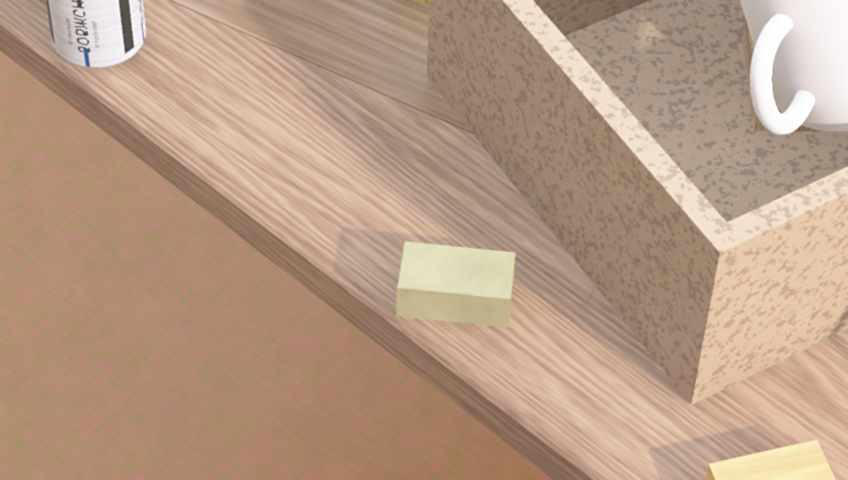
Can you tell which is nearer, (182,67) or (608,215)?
(608,215)

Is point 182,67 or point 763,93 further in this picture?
point 182,67

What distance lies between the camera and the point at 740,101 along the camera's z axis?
4.145 feet

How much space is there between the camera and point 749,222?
3.456ft

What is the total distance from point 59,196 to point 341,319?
28.5 cm

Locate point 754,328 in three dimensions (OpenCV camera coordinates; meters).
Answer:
(0.162, 0.043, 1.112)

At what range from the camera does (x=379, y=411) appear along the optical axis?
6.112 ft

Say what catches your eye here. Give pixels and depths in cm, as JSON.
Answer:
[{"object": "block", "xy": [455, 284], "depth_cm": 115.0}]

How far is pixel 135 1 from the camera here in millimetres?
1253

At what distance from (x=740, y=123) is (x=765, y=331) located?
0.172m

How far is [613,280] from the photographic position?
1158mm

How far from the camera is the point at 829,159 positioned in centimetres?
123.7

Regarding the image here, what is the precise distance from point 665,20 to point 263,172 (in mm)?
254

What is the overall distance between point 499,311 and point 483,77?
13.3 centimetres

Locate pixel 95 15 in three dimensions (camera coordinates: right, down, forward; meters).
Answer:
(-0.179, -0.123, 1.239)

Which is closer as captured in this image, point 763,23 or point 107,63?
point 763,23

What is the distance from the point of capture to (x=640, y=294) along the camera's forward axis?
1.136m

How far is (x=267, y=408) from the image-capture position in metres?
1.863
